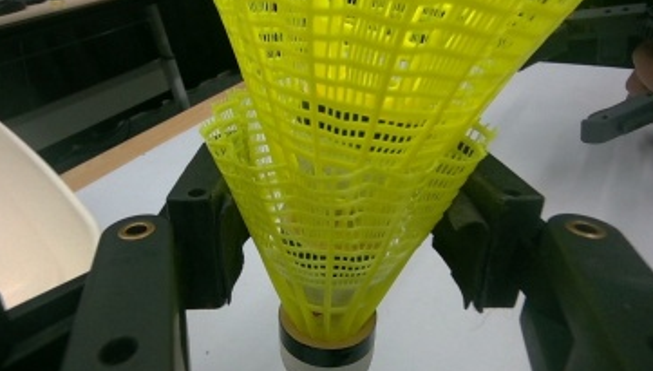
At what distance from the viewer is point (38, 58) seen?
4.816 ft

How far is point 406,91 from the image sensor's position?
0.198ft

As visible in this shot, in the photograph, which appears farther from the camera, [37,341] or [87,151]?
[87,151]

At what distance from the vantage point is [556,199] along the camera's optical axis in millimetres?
311

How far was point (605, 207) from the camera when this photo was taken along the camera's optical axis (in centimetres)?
30.0

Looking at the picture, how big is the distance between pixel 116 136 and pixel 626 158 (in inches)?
83.66

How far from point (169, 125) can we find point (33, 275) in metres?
0.310

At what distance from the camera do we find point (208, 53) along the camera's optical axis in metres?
2.373

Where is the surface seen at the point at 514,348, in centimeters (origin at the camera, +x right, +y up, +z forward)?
(10.1, -8.8, 21.7)

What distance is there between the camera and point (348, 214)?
0.073 metres

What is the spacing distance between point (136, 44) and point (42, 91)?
440 mm

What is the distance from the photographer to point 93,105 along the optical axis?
1.619 m

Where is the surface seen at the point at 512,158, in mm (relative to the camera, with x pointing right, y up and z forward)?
(169, 25, 363)

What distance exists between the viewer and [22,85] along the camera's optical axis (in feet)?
4.767

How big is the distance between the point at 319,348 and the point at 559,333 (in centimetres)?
4.8

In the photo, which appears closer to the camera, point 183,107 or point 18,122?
point 18,122

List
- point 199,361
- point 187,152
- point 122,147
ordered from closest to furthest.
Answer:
point 199,361 < point 187,152 < point 122,147

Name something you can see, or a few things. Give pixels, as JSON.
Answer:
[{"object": "yellow plastic shuttlecock", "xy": [359, 142]}]
